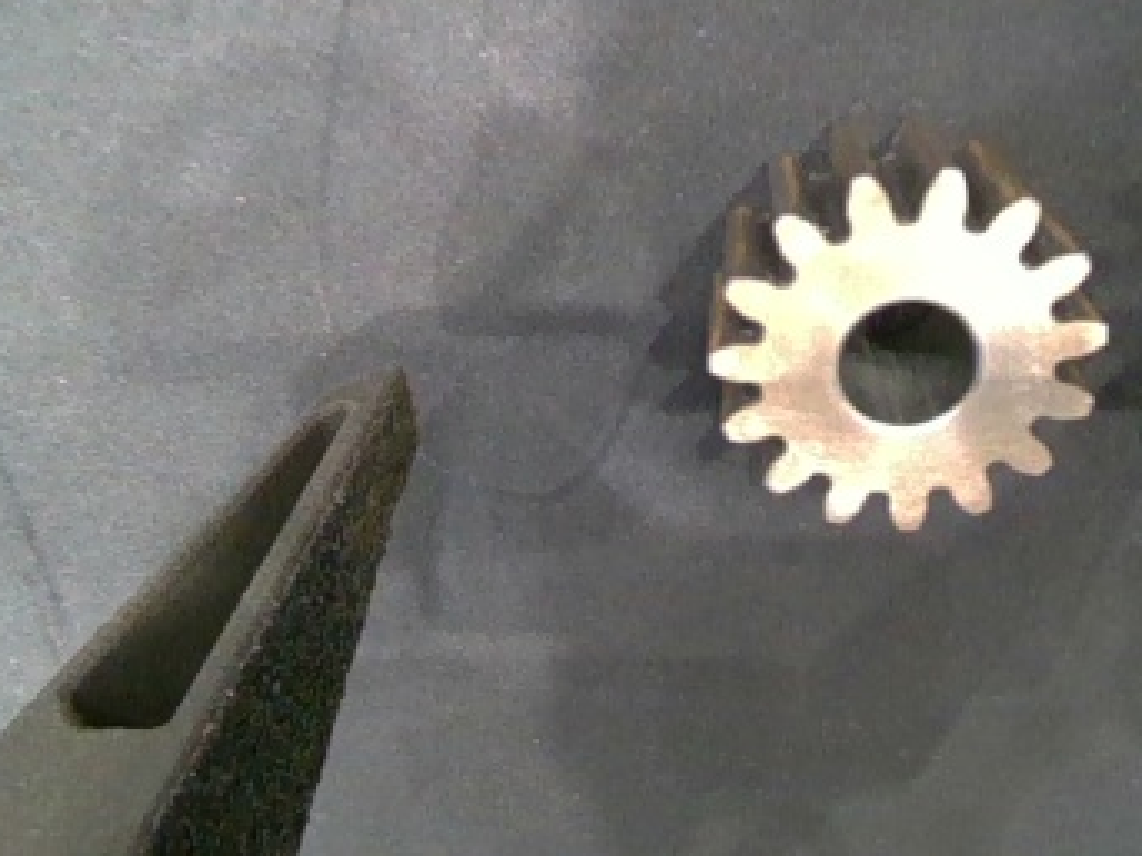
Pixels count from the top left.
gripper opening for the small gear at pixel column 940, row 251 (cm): 3.9
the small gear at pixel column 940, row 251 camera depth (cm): 10.6
